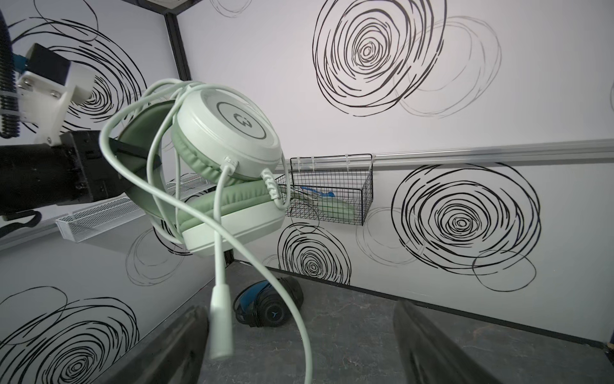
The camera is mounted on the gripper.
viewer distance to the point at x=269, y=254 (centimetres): 94
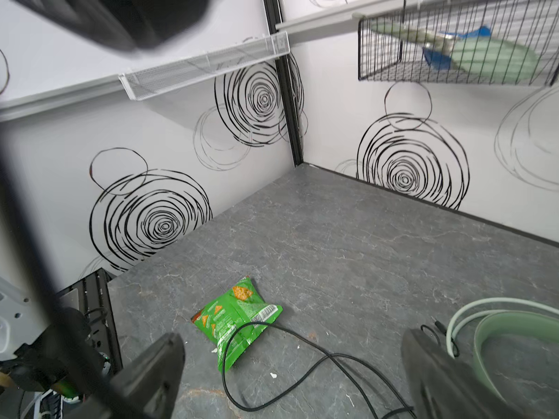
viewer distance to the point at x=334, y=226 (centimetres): 60
